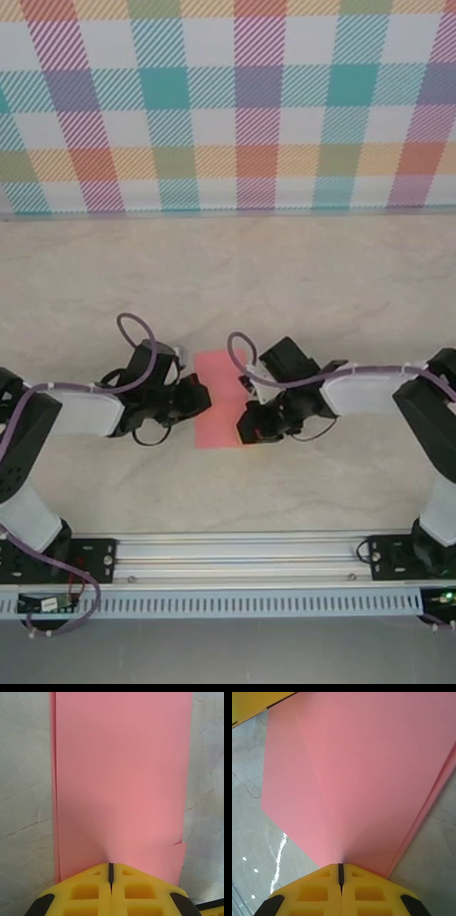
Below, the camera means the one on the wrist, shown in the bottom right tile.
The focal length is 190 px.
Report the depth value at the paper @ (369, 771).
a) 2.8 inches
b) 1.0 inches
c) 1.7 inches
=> a)
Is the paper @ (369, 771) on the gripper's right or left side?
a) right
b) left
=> a)
